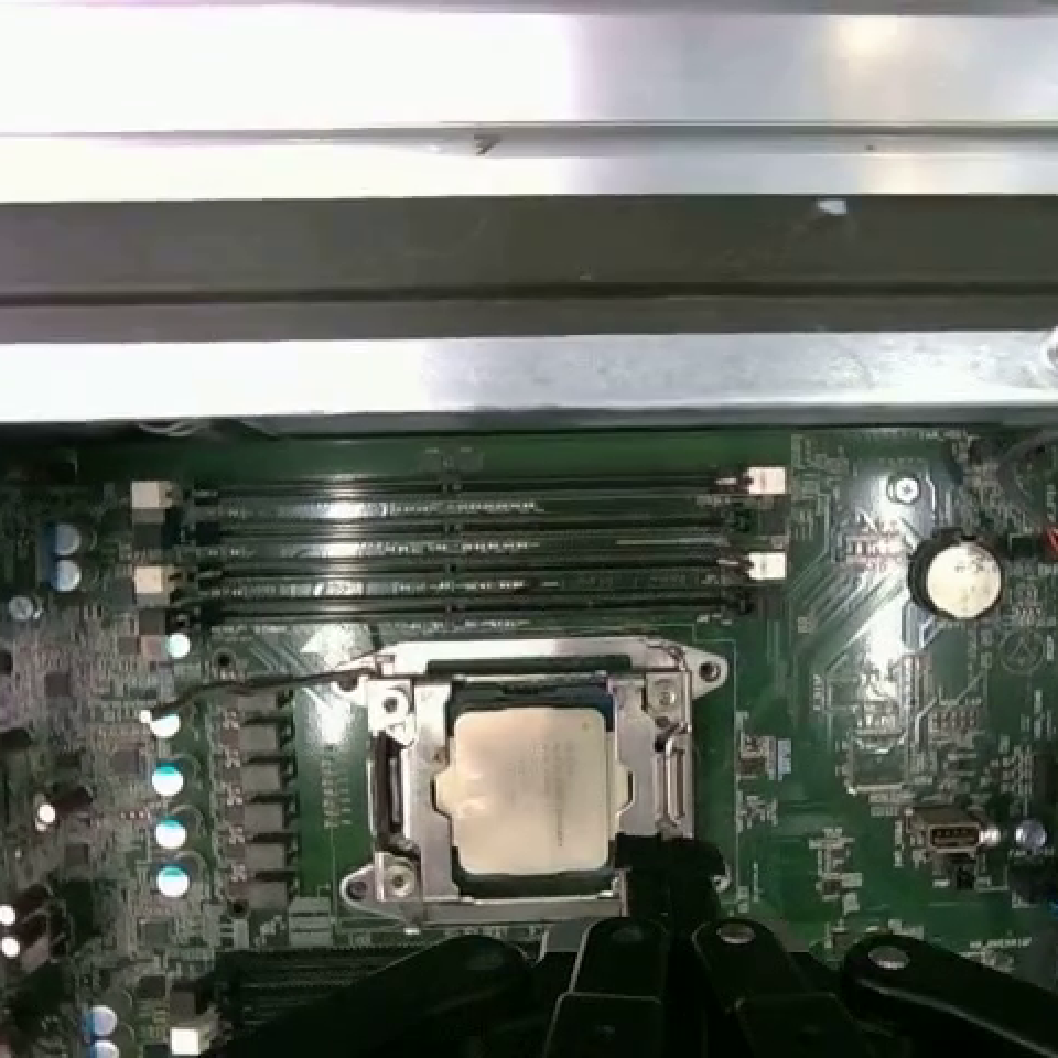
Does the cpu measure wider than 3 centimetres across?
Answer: yes
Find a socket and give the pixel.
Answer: <671, 776>
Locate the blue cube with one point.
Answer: There isn't a blue cube in this view.
